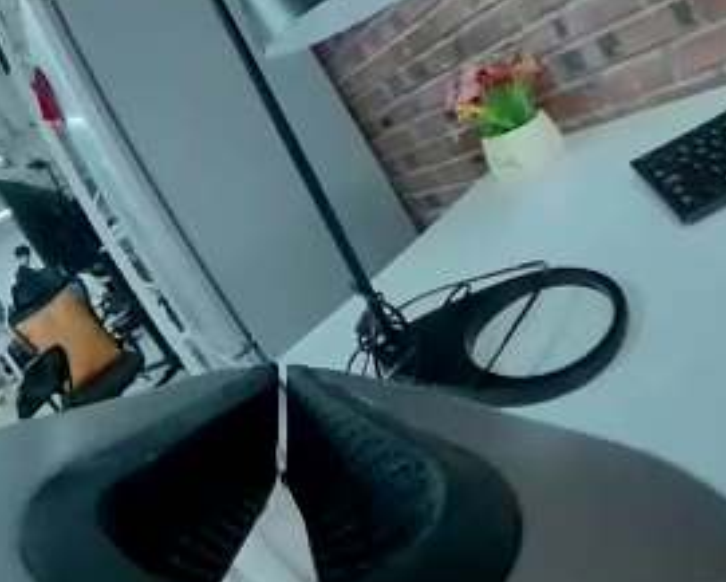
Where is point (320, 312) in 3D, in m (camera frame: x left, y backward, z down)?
(0.087, -0.850, 0.046)

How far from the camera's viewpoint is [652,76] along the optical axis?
1.614 ft

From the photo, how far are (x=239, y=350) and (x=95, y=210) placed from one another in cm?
68.0

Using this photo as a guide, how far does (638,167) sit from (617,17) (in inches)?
11.26

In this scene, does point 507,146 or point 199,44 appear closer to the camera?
point 507,146

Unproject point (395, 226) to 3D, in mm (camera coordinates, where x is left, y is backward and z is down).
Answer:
(-78, -963, -149)

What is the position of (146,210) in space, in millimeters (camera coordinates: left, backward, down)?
(381, -639, -128)

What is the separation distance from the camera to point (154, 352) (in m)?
2.653

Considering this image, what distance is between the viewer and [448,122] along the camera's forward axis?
797mm

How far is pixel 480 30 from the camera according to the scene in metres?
0.609

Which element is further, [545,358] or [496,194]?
[496,194]

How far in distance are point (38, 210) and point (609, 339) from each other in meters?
2.555

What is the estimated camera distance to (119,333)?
2.174 m

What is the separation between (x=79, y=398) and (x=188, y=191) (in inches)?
66.61

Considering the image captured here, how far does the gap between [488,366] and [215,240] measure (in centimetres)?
56.0

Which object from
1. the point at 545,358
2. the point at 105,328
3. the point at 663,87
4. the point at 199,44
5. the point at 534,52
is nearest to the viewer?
the point at 545,358

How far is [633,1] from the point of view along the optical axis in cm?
43.3

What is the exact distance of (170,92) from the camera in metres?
0.633

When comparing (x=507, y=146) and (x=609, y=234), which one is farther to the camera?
(x=507, y=146)

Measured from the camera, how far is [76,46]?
52.1cm

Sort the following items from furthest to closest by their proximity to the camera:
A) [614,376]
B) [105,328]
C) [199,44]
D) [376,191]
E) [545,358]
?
[105,328]
[376,191]
[199,44]
[545,358]
[614,376]

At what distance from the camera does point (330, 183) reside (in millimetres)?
853

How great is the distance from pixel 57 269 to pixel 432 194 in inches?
77.73
